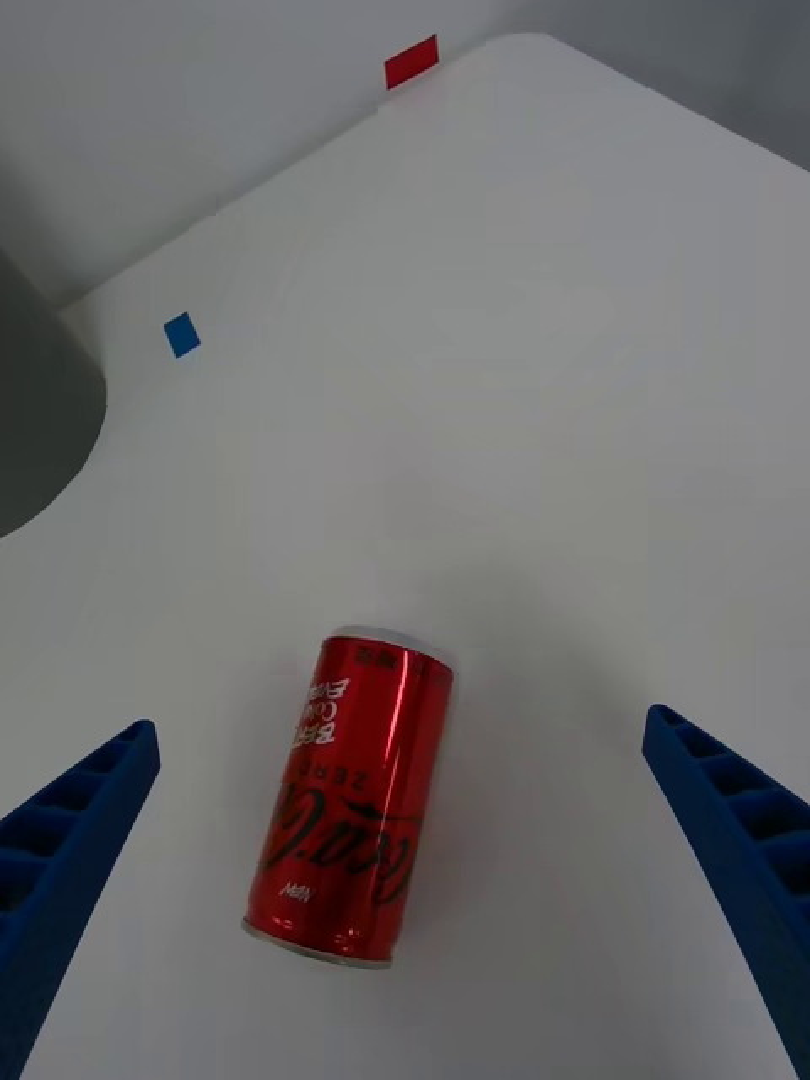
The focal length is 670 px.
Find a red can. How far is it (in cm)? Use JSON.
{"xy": [338, 853], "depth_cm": 20.8}
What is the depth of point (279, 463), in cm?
35.5
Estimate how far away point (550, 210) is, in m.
0.386
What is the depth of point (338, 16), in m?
0.434
